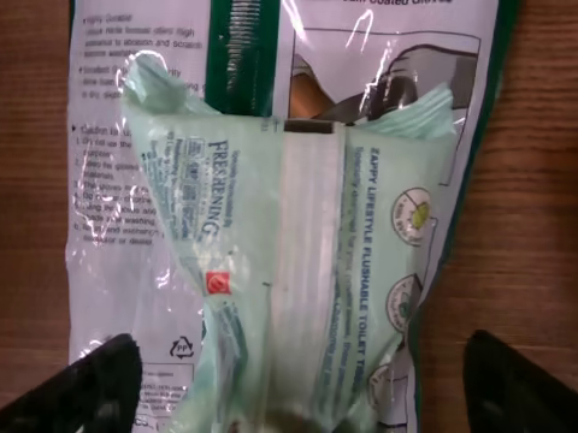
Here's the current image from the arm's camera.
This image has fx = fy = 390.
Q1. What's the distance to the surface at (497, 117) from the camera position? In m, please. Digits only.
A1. 0.113

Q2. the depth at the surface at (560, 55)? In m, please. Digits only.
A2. 0.107

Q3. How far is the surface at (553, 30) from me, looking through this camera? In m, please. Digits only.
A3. 0.107

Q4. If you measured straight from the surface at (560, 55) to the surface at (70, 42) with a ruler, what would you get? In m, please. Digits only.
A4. 0.152

